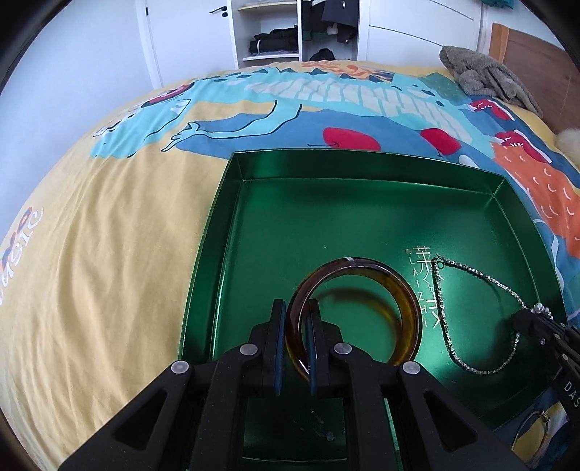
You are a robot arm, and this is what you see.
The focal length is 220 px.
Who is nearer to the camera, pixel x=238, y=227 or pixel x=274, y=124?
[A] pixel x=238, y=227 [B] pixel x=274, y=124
[A]
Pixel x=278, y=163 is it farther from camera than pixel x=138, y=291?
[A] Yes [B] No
[A]
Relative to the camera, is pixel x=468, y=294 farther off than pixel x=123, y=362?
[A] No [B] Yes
[B]
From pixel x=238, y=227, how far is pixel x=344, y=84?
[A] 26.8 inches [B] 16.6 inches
[B]
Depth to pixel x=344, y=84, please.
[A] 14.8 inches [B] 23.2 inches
[A]
